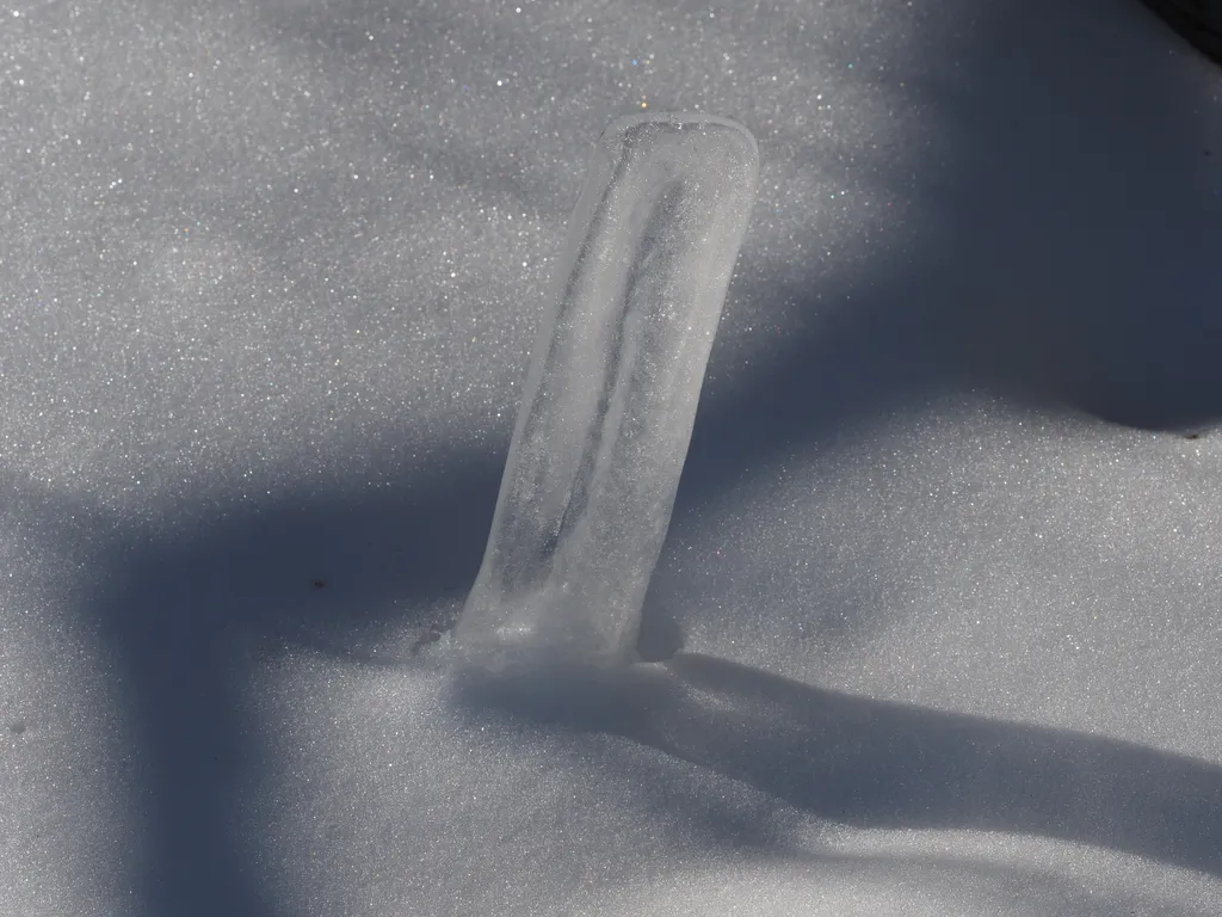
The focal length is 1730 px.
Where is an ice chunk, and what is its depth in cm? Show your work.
Position in the image: (613, 391)
Opposite edges: (537, 647), (695, 115)
Size in the image = sqrt((695 - 537)^2 + (647 - 115)^2) = 555 px
Actual size: about 15.0 cm
Depth = focal length * actual size / size in the image = 1730 * 15.0 / 555 = 46.8 cm
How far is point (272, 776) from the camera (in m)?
0.48
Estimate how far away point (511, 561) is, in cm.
48.7
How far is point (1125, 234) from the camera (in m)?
0.53
